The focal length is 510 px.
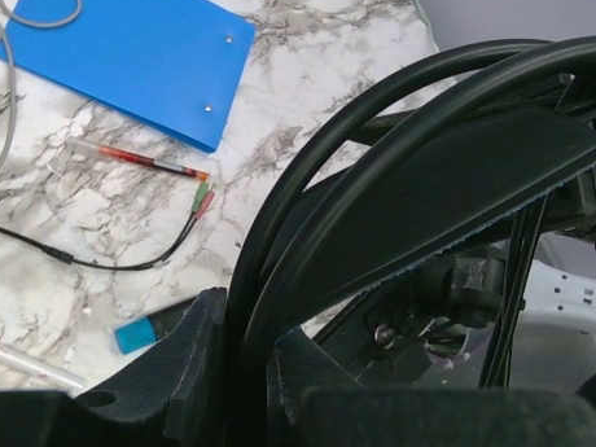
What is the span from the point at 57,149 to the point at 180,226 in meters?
0.140

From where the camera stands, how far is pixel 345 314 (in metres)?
0.614

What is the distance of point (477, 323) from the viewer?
56.8cm

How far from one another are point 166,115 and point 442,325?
436 millimetres

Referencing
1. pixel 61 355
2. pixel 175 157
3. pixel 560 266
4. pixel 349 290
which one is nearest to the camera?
pixel 349 290

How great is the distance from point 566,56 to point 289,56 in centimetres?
55.8

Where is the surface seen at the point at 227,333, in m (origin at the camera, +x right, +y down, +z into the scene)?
(-0.015, 0.024, 0.108)

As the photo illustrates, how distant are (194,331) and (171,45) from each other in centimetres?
49.4

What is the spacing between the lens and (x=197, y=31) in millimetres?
552

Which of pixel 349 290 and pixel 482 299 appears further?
pixel 482 299

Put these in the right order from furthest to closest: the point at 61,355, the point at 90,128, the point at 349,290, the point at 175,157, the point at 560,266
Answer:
the point at 560,266, the point at 175,157, the point at 90,128, the point at 61,355, the point at 349,290

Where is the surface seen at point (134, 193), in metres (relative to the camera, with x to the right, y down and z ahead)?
(-0.166, -0.030, 0.505)

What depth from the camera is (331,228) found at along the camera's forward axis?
0.099m

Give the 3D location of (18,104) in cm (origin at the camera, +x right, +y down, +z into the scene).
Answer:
(-26.2, -11.2, 46.1)

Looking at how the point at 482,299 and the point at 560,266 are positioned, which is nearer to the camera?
the point at 482,299

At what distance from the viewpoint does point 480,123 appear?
0.121 metres

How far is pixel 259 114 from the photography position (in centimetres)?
59.9

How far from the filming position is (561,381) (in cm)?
77.6

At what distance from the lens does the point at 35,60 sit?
470 millimetres

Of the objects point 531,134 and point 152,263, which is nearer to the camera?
point 531,134

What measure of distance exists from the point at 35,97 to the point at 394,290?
459mm

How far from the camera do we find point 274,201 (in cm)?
11.6

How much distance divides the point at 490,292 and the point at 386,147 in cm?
49.8
